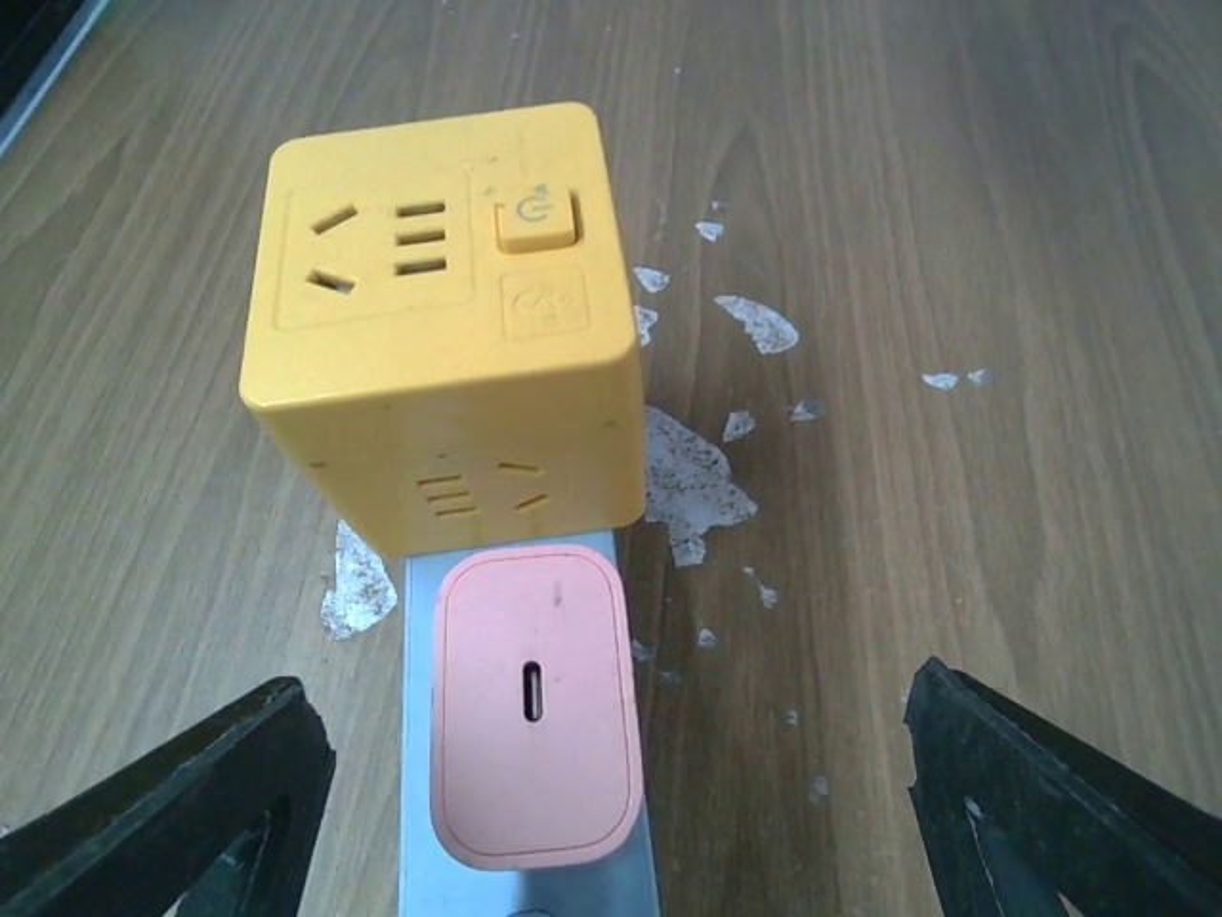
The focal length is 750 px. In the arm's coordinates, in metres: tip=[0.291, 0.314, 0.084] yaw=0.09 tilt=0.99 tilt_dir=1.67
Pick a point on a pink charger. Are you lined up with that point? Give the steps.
Pink charger: at (537, 782)
Where the gripper would land if lowered straight down: (618, 723)
Offset right in the picture ≈ -0.011 m
Offset up in the picture ≈ -0.007 m
Picture right, in the arm's axes = (cos(yaw), sin(yaw)) = (cos(0.09), sin(0.09)) = (0.996, 0.090)
Picture up, in the arm's axes = (-sin(yaw), cos(yaw)) = (-0.090, 0.996)
Move = offset right * picture right + offset up * picture up = -0.011 * (0.996, 0.090) + (-0.007) * (-0.090, 0.996) = (-0.010, -0.008) m
Goal = tip + move = (0.291, 0.314) + (-0.010, -0.008) = (0.281, 0.306) m
Distance to move = sqrt((-0.010)^2 + (-0.008)^2) = 0.013 m
Lined up (within 0.02 m)? 0.013 < 0.02, so yes
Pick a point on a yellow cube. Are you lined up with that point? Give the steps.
Yellow cube: at (443, 358)
Where the gripper would land if lowered straight down: (618, 723)
Offset right in the picture ≈ -0.024 m
Offset up in the picture ≈ 0.047 m
Picture right, in the arm's axes = (cos(yaw), sin(yaw)) = (cos(0.09), sin(0.09)) = (0.996, 0.090)
Picture up, in the arm's axes = (-sin(yaw), cos(yaw)) = (-0.090, 0.996)
Move = offset right * picture right + offset up * picture up = -0.024 * (0.996, 0.090) + 0.047 * (-0.090, 0.996) = (-0.028, 0.045) m
Goal = tip + move = (0.291, 0.314) + (-0.028, 0.045) = (0.263, 0.359) m
Distance to move = sqrt((-0.028)^2 + 0.045^2) = 0.053 m
Lined up (within 0.02 m)? 0.053 >= 0.02, so no
